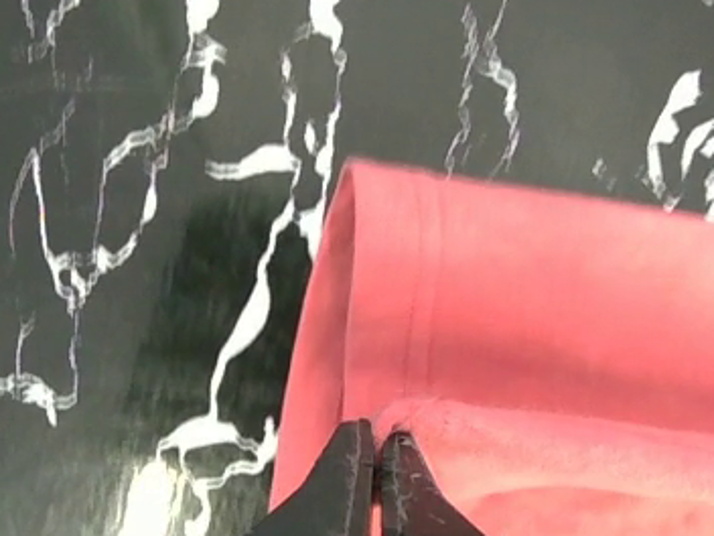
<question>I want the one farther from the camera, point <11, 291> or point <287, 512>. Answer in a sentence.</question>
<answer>Ranking point <11, 291> and point <287, 512> by depth, the farther comes out as point <11, 291>.</answer>
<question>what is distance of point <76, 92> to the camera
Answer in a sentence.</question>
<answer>The camera sees point <76, 92> at a depth of 21.6cm.</answer>
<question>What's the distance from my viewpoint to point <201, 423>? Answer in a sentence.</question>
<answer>From where the picture was taken, point <201, 423> is about 20.8cm away.</answer>
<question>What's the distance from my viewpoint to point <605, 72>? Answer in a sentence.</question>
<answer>Seen from the camera, point <605, 72> lies at a depth of 23.1cm.</answer>
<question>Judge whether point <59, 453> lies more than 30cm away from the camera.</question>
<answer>no</answer>
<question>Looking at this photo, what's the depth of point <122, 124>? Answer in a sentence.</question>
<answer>Looking through the camera, point <122, 124> is about 21.6cm away.</answer>
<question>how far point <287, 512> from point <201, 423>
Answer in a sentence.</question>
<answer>A straight line from point <287, 512> to point <201, 423> would be 11.4cm long.</answer>
